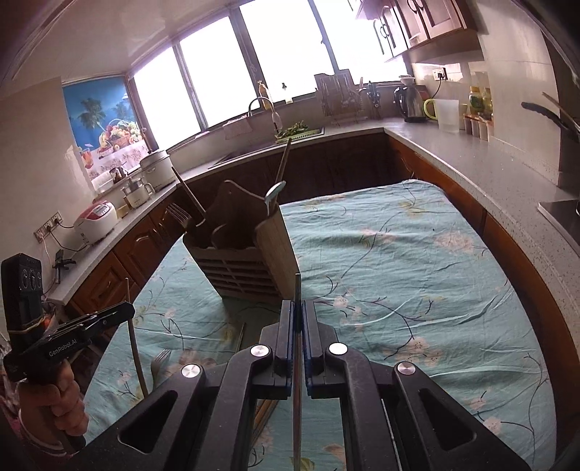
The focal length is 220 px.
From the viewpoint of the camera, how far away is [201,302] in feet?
1.256

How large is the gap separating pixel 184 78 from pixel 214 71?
0.318 metres

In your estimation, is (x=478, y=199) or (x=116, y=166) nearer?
(x=478, y=199)

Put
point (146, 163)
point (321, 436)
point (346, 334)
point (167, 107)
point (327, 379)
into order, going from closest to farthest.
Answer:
point (327, 379), point (321, 436), point (346, 334), point (146, 163), point (167, 107)

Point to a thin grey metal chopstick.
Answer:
[297,286]

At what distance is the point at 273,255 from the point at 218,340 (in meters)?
0.156

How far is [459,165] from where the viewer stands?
0.435 metres

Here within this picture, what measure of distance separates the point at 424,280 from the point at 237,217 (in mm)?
289

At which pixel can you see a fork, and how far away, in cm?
(160, 362), 28.2 cm

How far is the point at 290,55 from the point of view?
56.08 inches

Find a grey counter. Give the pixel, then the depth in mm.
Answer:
(471, 159), 450 mm

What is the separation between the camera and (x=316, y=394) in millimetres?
65

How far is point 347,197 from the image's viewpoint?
557 millimetres

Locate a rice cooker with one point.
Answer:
(96, 220)

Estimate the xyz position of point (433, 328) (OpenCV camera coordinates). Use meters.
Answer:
(0.172, 0.100, 0.223)

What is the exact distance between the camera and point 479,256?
27.3cm

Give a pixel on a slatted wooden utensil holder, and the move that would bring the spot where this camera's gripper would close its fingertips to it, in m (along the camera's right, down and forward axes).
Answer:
(243, 264), offset (-0.069, -0.015, 0.162)

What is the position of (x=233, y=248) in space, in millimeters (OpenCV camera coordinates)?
(-81, 1, 289)

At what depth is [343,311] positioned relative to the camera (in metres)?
0.293

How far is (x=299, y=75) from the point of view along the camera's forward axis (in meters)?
1.531

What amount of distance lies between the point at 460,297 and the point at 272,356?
0.942 feet

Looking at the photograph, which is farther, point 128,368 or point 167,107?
point 167,107
